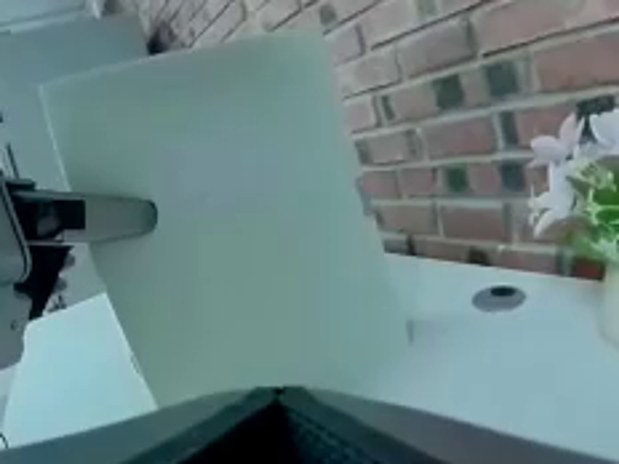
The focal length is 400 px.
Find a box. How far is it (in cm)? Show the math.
Location: (228, 201)
Edges: (97, 266), (359, 190)
Span in the image = √((359 - 97)² + (266 - 190)²) = 273 px
Physical span ≈ 22.7 cm
Depth = focal length · physical span / span in the image = 400 · 22.7 / 273 = 33.3 cm
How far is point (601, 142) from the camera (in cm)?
27.1
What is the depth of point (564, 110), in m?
0.375
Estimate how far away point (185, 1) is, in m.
1.070
